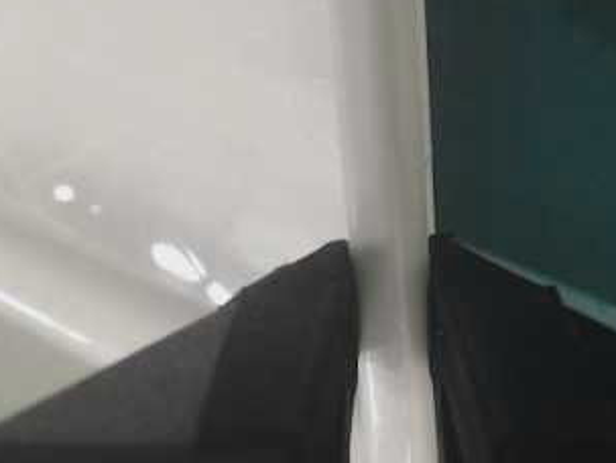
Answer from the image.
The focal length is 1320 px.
<question>What's the camera's distance to the surface at column 499, row 31?</question>
<answer>The camera is 181 millimetres from the surface at column 499, row 31.</answer>
<question>What's the camera's distance to the surface at column 531, row 163?</question>
<answer>The camera is 188 millimetres from the surface at column 531, row 163.</answer>
<question>What's the camera's distance to the surface at column 610, row 43?</question>
<answer>The camera is 172 millimetres from the surface at column 610, row 43.</answer>
<question>What's the camera's distance to the surface at column 564, row 147?</question>
<answer>The camera is 183 millimetres from the surface at column 564, row 147.</answer>
<question>What's the camera's distance to the surface at column 484, row 218?</question>
<answer>The camera is 197 millimetres from the surface at column 484, row 218.</answer>
